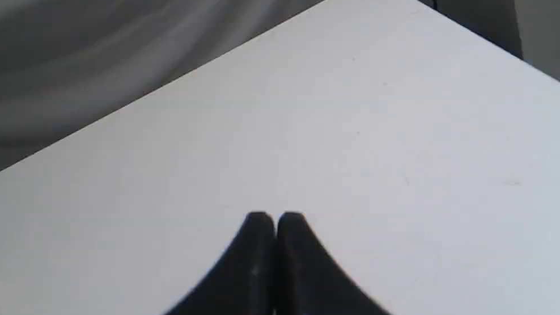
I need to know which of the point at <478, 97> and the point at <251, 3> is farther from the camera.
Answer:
The point at <251, 3>
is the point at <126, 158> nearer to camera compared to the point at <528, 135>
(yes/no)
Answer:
No
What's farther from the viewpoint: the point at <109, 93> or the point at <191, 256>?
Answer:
The point at <109, 93>
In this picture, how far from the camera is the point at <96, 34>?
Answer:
Around 110.3 cm
